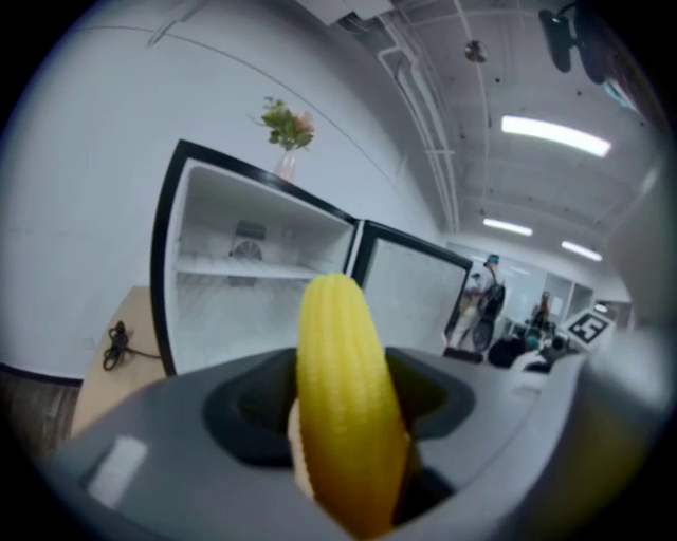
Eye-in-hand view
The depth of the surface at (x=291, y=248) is 513 mm.
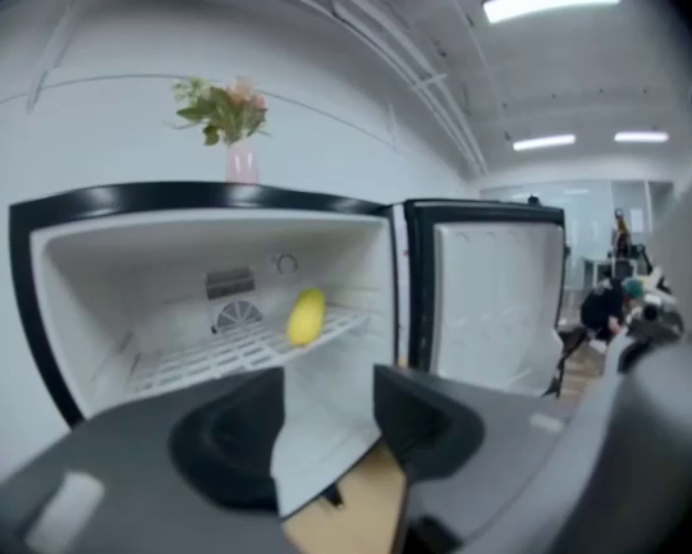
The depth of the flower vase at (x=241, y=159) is 229 mm.
